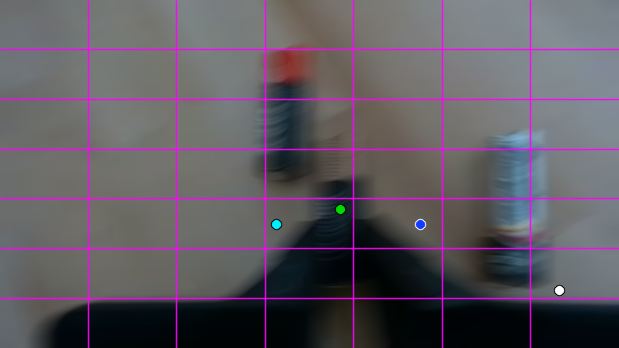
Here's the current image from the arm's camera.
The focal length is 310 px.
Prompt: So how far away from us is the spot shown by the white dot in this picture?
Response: about 9.6 cm

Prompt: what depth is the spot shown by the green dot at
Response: about 9.8 cm

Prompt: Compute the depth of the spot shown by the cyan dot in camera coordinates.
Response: about 10.8 cm

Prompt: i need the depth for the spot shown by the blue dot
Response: about 10.5 cm

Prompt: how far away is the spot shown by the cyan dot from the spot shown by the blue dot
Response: about 4.8 cm

